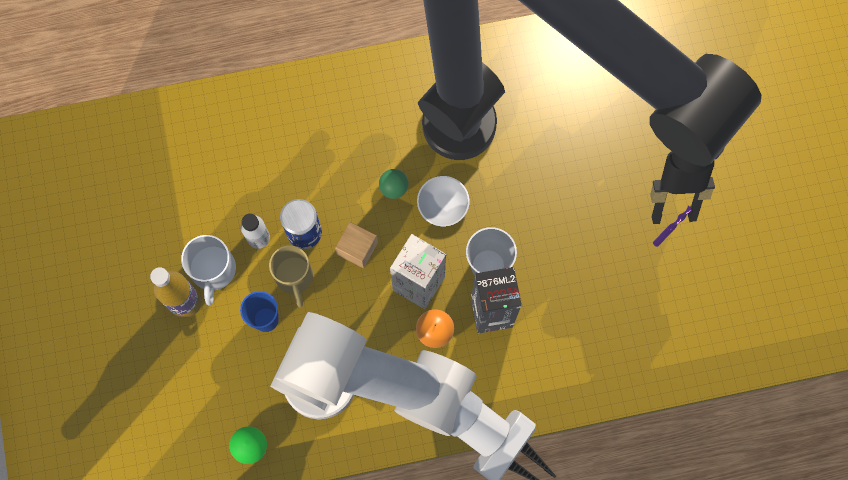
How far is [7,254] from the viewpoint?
231.6cm

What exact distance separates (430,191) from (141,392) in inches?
25.81

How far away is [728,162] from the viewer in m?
2.358

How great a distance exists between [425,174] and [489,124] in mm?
155

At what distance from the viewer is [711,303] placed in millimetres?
2290

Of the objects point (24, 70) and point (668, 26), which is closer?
point (668, 26)

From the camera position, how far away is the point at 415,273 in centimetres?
211.0

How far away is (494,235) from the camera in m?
2.238

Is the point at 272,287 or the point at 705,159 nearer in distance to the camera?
the point at 705,159

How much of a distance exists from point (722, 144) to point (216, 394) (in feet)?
3.438

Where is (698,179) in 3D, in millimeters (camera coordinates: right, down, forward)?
(415, -92, 1851)

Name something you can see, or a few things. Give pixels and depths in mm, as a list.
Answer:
- bottle [255, 231]: 2225 mm

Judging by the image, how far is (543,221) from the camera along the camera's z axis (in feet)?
7.643

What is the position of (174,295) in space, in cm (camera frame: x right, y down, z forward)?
(-43.5, 9.7, 213.4)

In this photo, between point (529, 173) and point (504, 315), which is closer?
point (504, 315)

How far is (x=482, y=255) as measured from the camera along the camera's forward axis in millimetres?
2310

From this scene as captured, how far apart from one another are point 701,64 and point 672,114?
0.095 metres

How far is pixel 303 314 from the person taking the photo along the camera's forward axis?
90.03 inches
